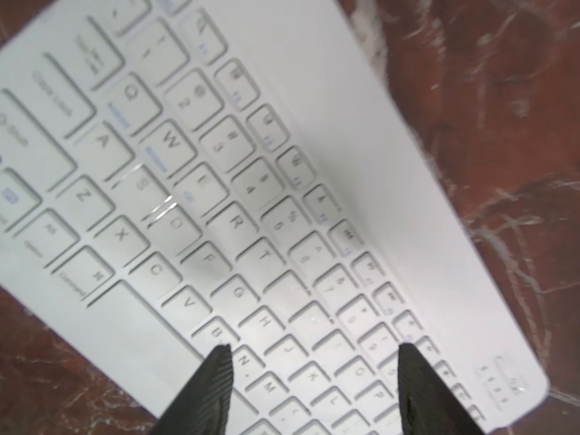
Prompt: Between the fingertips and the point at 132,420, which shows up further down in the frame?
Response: The point at 132,420

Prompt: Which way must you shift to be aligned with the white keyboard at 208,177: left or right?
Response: Left!

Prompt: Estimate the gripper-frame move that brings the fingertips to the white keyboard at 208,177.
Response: 3.7 cm to the left; 4.1 cm up; 3.5 cm forward

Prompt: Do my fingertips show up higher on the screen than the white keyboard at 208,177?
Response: No

